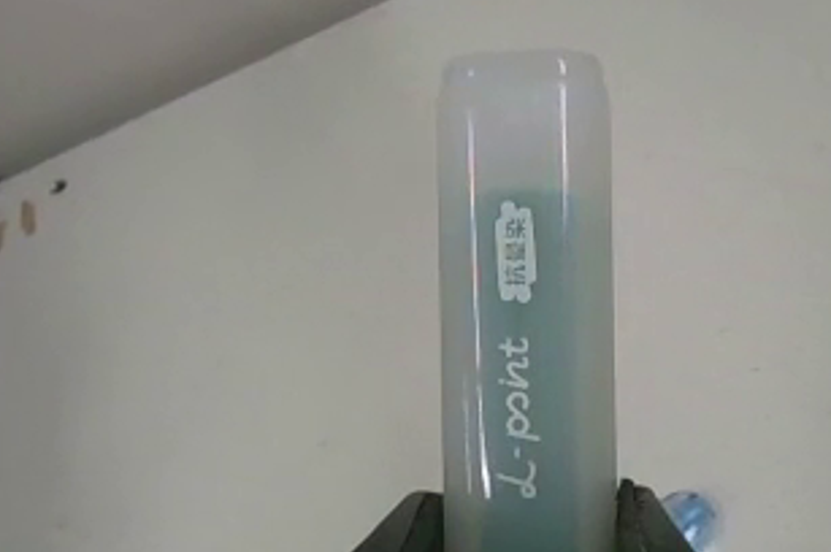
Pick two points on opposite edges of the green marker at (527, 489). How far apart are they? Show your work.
Real size ≈ 2.2 cm
Edge pixels: (444, 491), (614, 488)
Size in the image = √((614 - 444)² + (491 - 488)²) = 170 px
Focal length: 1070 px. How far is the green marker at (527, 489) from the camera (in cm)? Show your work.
Distance = focal length × real size / size in the image = 1070 × 2.2 / 170 = 13.8 cm
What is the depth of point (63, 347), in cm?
51.2
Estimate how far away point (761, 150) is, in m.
0.461
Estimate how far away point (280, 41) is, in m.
0.634
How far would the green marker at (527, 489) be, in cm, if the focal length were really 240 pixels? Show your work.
Distance = focal length × real size / size in the image = 240 × 2.2 / 170 = 3.1 cm
